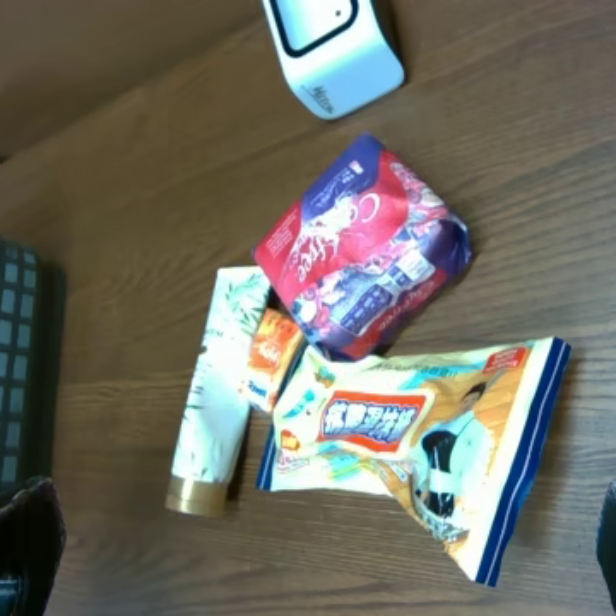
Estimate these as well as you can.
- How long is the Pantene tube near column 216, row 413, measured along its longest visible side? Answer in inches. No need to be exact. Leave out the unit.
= 8
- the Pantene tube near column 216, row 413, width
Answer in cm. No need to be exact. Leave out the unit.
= 4
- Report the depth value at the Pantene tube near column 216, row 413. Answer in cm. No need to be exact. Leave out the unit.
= 45
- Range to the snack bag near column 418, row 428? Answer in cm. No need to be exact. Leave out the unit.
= 32
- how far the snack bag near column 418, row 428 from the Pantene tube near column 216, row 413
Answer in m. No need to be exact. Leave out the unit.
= 0.19
